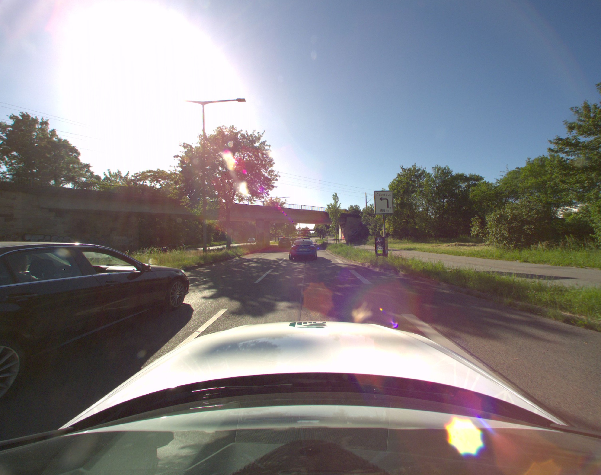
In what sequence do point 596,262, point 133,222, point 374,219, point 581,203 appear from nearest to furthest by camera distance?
point 596,262 < point 581,203 < point 133,222 < point 374,219

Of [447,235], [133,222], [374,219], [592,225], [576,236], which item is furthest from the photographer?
[374,219]

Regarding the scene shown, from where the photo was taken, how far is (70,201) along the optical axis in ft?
69.9

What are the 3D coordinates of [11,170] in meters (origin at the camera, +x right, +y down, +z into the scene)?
(-44.23, -9.81, 33.95)

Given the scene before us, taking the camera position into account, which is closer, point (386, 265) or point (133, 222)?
point (386, 265)

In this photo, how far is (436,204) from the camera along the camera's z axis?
35.2m

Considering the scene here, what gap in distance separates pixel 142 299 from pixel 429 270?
8.34m

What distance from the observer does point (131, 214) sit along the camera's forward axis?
26.9 meters

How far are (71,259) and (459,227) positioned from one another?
41.3 metres

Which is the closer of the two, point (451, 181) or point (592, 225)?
point (592, 225)

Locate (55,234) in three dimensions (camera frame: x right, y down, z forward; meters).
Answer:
(-23.55, -0.18, 21.21)

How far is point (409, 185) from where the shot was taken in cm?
3463

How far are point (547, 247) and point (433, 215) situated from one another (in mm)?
26903

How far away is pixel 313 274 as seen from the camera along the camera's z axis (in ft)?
30.2

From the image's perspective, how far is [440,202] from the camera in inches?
1414

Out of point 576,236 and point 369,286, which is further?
point 576,236

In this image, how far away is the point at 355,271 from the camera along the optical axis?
10.1 metres

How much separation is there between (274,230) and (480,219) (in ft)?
153

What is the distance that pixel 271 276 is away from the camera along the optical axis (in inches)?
346

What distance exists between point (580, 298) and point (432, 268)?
4285mm

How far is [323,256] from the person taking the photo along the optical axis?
18213 mm

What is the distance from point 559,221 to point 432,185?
26018 millimetres

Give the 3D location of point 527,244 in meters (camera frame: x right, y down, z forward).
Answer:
(12.12, 0.43, 12.21)
